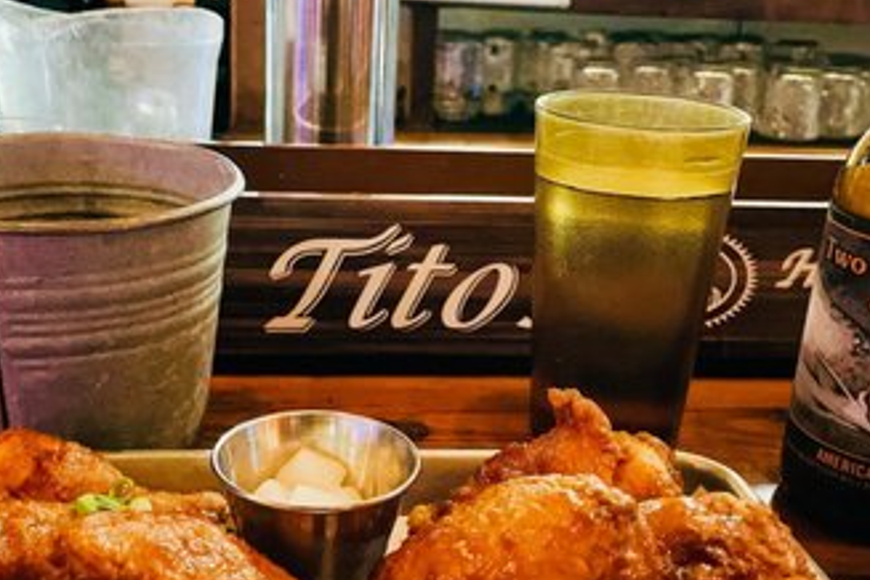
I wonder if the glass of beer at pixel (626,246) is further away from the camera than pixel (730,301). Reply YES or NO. NO
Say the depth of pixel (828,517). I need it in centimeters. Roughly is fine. 51 cm
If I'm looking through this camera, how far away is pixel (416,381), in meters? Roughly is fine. 0.63 m
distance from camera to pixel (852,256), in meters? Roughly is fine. 0.48 m
